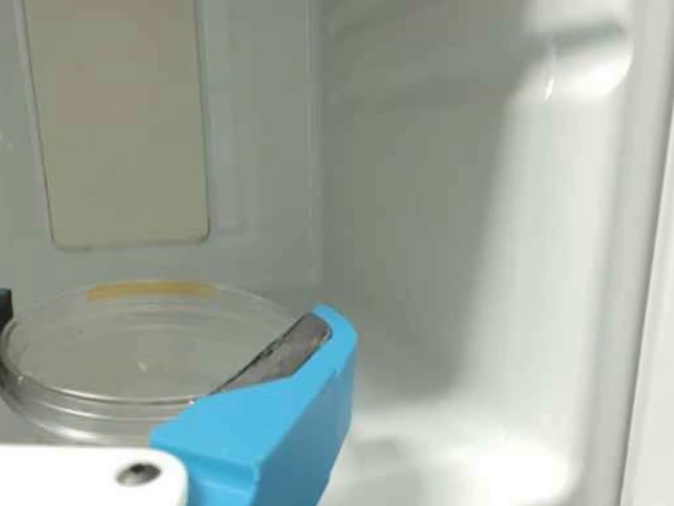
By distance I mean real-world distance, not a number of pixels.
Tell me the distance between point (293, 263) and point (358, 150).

Approx. 0.104 m.

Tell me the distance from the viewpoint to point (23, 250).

Approx. 0.370 m.

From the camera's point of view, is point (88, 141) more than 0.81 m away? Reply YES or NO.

NO.

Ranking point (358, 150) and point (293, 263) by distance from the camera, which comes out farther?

Point (293, 263).

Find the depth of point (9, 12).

Approx. 0.343 m.

